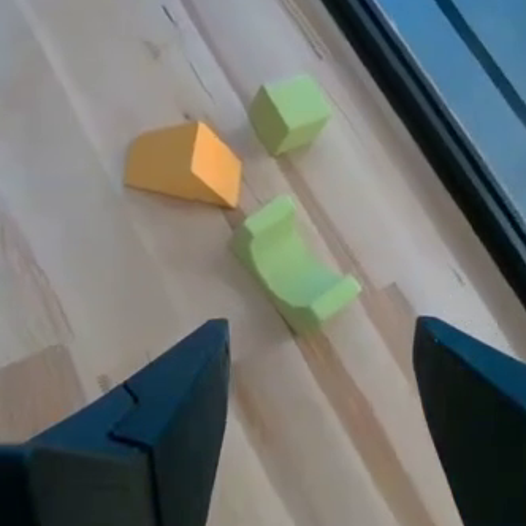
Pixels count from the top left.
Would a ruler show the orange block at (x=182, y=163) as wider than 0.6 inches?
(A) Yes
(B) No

A

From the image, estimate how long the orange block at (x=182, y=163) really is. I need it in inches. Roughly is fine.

2 inches

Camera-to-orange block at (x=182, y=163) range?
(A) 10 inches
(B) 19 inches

A

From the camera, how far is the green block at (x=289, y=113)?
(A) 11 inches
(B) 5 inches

A

